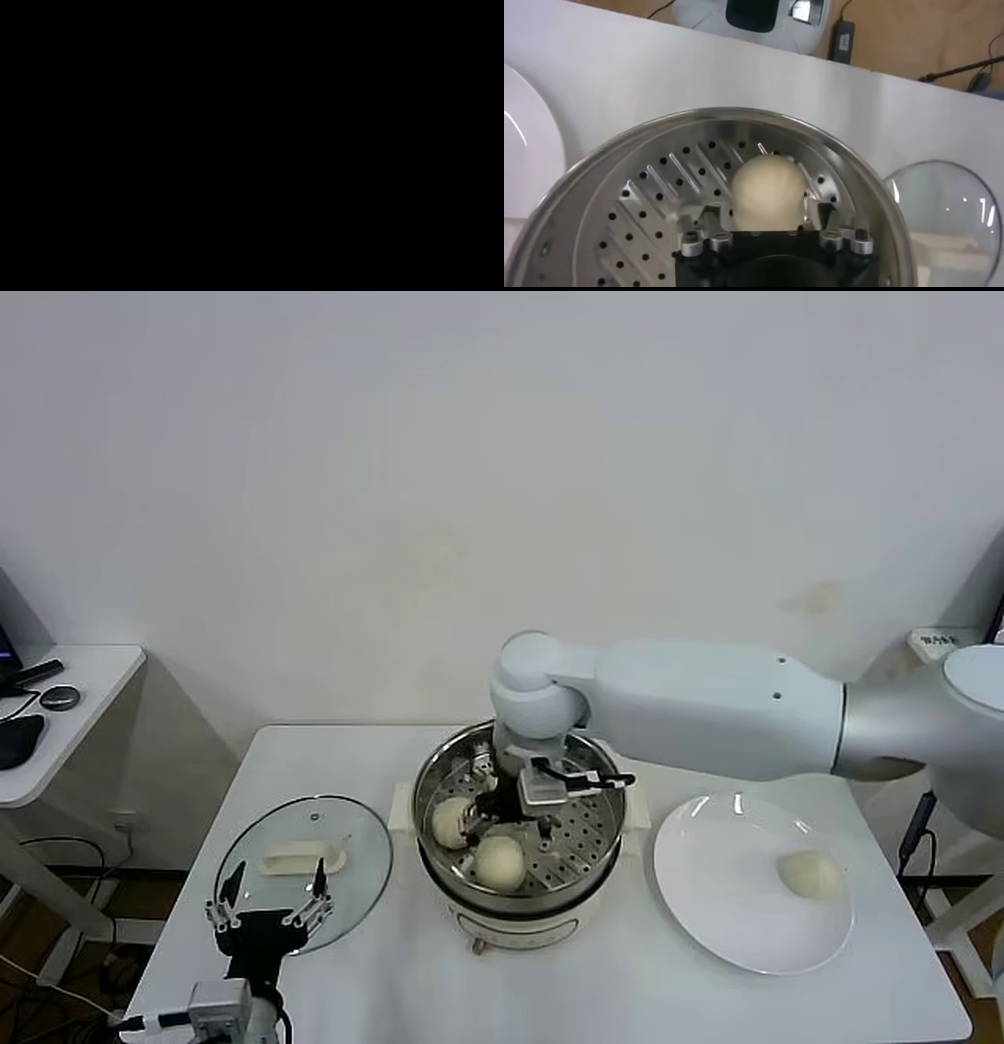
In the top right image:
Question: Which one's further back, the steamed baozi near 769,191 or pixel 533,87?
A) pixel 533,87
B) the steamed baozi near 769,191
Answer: A)

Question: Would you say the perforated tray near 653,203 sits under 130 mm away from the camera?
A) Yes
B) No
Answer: B)

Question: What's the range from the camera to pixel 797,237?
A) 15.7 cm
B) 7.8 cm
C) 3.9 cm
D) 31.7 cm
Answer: A)

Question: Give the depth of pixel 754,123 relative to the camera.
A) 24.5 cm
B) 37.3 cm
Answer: A)

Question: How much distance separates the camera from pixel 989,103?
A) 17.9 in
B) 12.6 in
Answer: A)

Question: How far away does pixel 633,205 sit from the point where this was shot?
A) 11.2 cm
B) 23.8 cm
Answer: B)

